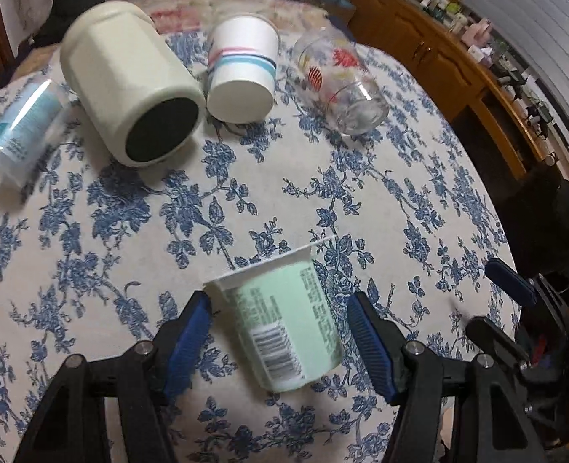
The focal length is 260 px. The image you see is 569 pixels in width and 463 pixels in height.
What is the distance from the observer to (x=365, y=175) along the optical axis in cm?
21.3

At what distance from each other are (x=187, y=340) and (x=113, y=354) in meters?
0.08

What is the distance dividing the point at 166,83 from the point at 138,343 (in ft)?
0.41

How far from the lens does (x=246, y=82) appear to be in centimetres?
15.3

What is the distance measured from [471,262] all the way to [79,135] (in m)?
0.39

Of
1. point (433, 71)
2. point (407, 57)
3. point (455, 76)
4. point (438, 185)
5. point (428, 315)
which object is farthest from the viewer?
point (407, 57)

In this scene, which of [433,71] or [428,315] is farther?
[433,71]

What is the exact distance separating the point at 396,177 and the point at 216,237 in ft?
0.56

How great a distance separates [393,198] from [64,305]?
0.26 meters

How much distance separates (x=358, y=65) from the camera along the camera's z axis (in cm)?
18.7

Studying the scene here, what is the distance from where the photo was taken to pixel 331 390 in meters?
0.14

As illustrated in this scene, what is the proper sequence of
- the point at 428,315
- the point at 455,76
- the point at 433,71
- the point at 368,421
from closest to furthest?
the point at 368,421 → the point at 428,315 → the point at 455,76 → the point at 433,71

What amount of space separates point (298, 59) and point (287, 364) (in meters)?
0.26

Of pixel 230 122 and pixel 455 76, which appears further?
pixel 455 76

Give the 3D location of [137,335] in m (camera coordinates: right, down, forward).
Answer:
(-0.085, 0.061, 0.124)

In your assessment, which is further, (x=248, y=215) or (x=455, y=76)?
(x=455, y=76)

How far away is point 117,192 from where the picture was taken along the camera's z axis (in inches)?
5.86

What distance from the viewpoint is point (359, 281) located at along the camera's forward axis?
175mm

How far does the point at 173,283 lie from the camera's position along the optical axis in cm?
14.1

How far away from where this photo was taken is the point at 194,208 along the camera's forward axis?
161 millimetres

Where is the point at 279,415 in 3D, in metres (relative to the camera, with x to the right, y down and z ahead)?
(-0.003, 0.112, 0.128)

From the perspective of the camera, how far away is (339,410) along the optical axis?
0.14 m

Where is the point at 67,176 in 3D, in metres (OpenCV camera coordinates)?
(-0.163, -0.041, 0.140)
